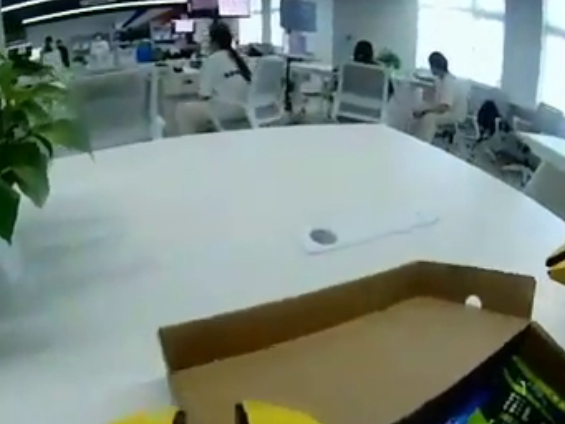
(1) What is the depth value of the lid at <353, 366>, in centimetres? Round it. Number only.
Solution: 25
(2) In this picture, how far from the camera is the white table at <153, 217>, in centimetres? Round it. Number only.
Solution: 52
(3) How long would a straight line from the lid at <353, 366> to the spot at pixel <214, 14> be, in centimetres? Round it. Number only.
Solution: 351
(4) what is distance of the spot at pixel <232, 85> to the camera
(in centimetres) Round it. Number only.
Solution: 247
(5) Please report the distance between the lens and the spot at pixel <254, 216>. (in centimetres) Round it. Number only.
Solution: 55
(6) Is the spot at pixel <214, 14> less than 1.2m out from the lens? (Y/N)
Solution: N.
